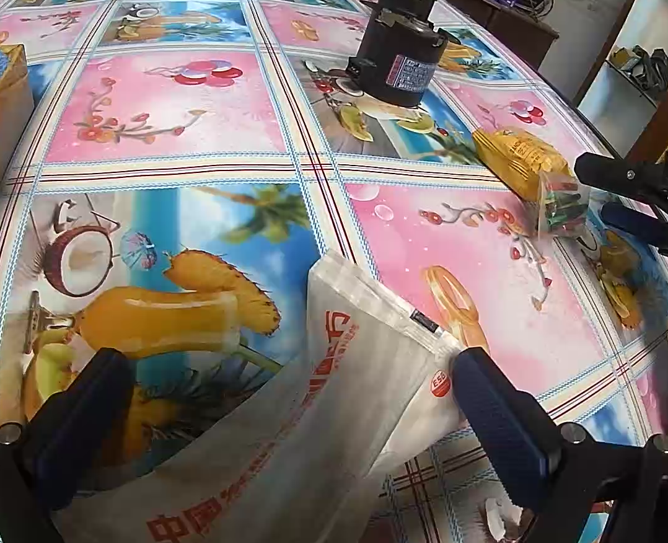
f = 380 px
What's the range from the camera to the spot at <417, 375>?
Close to 121mm.
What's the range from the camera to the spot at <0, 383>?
Close to 89mm.
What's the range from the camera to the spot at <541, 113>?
Close to 329mm.
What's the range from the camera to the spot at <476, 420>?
Close to 98mm.
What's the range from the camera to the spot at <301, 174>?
Close to 184mm.
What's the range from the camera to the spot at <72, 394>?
Close to 74mm.
